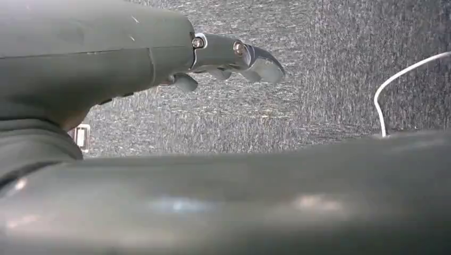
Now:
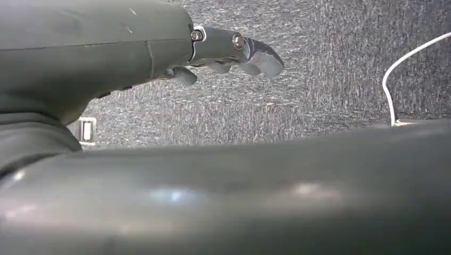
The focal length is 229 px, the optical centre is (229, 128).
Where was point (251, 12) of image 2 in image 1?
[247, 26]
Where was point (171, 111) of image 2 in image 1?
[166, 121]
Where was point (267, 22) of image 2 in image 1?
[263, 36]
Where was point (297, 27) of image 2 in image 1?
[292, 42]
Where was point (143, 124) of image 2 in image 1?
[138, 133]
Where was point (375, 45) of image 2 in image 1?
[367, 62]
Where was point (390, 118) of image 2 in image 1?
[381, 134]
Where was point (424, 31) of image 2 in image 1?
[414, 51]
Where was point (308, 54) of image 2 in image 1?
[303, 69]
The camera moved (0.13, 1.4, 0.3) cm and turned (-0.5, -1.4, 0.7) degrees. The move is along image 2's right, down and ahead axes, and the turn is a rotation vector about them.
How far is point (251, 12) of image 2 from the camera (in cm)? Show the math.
Same point in image 1: (247, 26)
Lens distortion: small
Without the rotation = (247, 26) rotated by (0.5, 1.4, -0.7) degrees = (251, 23)
Disparity in y = 23 - 12 = 11 px
Pixels from centre = 23 - 128 = -105 px
Depth = (focal length * move down - pixels from centre * move ahead) / disparity = (229 * 1.4 - (-105) * 0.3) / 11 = (320.6 - (-31.5)) / 11 = 352.1 / 11 = 32.0 cm
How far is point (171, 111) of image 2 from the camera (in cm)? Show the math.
Same point in image 1: (166, 121)
Lens distortion: small
Without the rotation = (166, 121) rotated by (0.5, 1.4, -0.7) degrees = (172, 120)
Disparity in y = 120 - 111 = 9 px, too small to triangulate
Depth ≈ 40.2 cm
